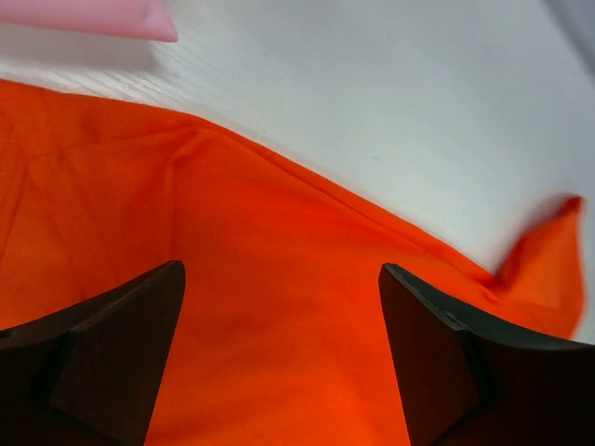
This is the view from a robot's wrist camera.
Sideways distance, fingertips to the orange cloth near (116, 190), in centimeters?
left 8
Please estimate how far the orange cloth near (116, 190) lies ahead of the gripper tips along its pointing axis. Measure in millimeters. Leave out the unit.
43
